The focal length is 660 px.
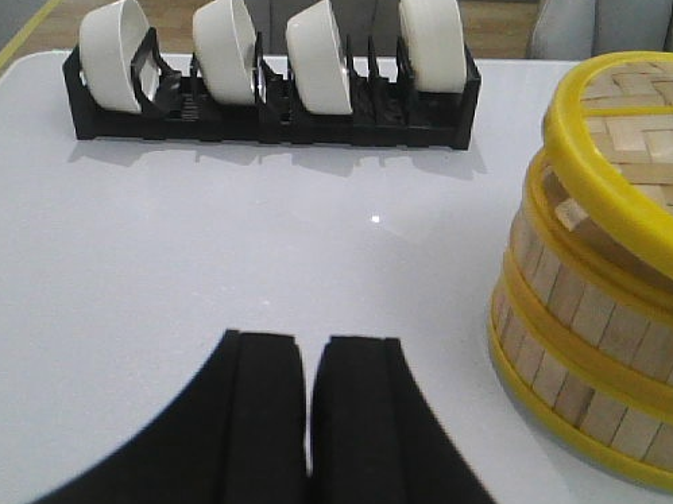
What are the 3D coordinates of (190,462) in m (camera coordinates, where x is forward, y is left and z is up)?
(0.078, 0.017, -0.025)

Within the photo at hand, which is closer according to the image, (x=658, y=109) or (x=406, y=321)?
(x=658, y=109)

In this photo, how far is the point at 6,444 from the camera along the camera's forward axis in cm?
39.2

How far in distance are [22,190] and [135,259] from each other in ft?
0.502

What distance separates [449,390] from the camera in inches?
17.41

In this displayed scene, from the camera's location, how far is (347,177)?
0.634 meters

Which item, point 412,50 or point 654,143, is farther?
point 412,50

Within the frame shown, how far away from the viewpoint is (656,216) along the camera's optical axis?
306 millimetres

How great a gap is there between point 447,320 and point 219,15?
371 millimetres

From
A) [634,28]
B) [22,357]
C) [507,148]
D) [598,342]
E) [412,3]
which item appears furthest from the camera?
[634,28]

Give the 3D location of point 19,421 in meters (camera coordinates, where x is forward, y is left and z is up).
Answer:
(0.404, 0.194, -0.104)

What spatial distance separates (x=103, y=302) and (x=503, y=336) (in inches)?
11.29

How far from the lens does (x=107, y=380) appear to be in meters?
0.431

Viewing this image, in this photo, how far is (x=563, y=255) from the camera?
36.3cm

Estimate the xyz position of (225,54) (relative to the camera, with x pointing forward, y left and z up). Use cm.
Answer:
(63.2, 10.7, 19.1)

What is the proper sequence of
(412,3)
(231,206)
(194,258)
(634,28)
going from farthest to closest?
(634,28)
(412,3)
(231,206)
(194,258)

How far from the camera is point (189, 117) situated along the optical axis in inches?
26.22

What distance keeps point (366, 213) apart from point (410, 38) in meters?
0.188

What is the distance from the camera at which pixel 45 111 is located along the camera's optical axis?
27.72 inches

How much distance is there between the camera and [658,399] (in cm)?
35.8

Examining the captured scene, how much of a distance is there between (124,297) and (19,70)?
1.429ft

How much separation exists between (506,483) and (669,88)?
255mm

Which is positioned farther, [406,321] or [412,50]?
[412,50]
